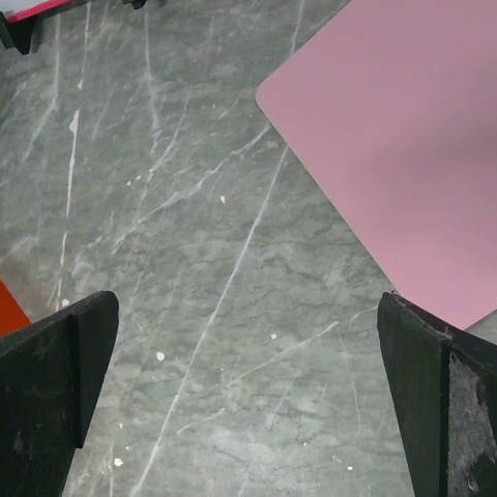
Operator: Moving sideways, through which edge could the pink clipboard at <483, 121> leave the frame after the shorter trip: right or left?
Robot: right
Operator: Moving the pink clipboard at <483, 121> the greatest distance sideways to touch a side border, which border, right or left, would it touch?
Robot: left
